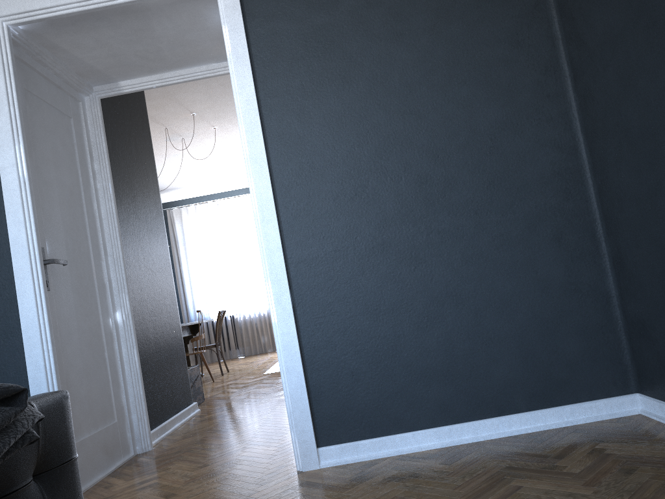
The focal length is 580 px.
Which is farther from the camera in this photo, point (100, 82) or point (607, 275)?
point (100, 82)

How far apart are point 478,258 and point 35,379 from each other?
197 centimetres

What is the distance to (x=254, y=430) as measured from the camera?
3.45 meters

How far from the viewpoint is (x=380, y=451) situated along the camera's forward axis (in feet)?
7.93

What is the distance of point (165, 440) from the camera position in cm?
362

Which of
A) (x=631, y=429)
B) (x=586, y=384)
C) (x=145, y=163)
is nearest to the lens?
(x=631, y=429)

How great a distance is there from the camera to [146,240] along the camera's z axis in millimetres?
4161

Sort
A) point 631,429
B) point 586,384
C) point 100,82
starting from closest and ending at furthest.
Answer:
point 631,429 → point 586,384 → point 100,82

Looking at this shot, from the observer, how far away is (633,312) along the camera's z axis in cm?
232

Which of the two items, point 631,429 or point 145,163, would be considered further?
point 145,163

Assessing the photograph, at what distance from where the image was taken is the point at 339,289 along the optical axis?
248 centimetres

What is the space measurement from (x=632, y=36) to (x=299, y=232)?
56.7 inches

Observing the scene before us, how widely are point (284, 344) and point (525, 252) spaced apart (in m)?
1.10

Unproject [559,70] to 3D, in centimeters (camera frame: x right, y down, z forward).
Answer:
(99, -82, 251)

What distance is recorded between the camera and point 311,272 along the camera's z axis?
98.1 inches

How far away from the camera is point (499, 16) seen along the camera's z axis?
8.32 ft

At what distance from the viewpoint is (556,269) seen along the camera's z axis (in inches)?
96.6

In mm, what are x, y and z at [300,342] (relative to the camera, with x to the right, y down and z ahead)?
(-138, 358, 2472)

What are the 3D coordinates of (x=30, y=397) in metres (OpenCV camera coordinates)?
(-0.85, 0.39, 1.61)

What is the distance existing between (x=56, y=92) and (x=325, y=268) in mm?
1920

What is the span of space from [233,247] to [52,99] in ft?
22.9

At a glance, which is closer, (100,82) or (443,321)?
(443,321)

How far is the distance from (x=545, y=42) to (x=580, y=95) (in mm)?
293
